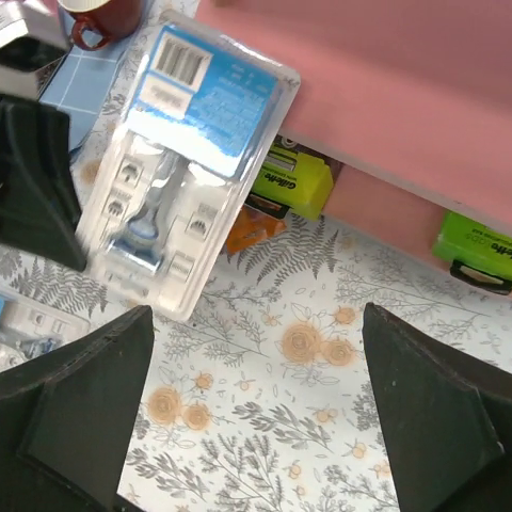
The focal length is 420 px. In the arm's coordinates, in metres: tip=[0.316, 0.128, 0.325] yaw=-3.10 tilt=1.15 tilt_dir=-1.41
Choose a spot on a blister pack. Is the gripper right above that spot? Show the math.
Blister pack: pixel (208, 104)
Where the gripper would land: (336, 354)
Error right in the image ≈ -0.050 m
Error up in the image ≈ 0.140 m
Image right, in the arm's axes = (cos(yaw), sin(yaw)) = (cos(-3.10), sin(-3.10)) = (-0.999, -0.042)
Image up, in the arm's axes = (-sin(yaw), cos(yaw)) = (0.042, -0.999)
Move = error right × image right + error up × image up = -0.050 × (-0.999, -0.042) + 0.140 × (0.042, -0.999) = (0.056, -0.138) m
Target = tip + move = (0.316, 0.128) + (0.056, -0.138) = (0.372, -0.010) m
Distance to move = √(0.056² + (-0.138)²) = 0.149 m
Lined up (within 0.02 m)? 0.149 ≥ 0.02, so no
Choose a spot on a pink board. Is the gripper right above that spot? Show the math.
Pink board: pixel (466, 101)
Where the gripper would land: (336, 354)
Error right in the image ≈ 0.109 m
Error up in the image ≈ 0.153 m
Image right, in the arm's axes = (cos(yaw), sin(yaw)) = (cos(-3.10), sin(-3.10)) = (-0.999, -0.042)
Image up, in the arm's axes = (-sin(yaw), cos(yaw)) = (0.042, -0.999)
Move = error right × image right + error up × image up = 0.109 × (-0.999, -0.042) + 0.153 × (0.042, -0.999) = (-0.102, -0.157) m
Target = tip + move = (0.316, 0.128) + (-0.102, -0.157) = (0.214, -0.029) m
Distance to move = √((-0.102)² + (-0.157)²) = 0.187 m
Lined up (within 0.02 m)? 0.187 ≥ 0.02, so no
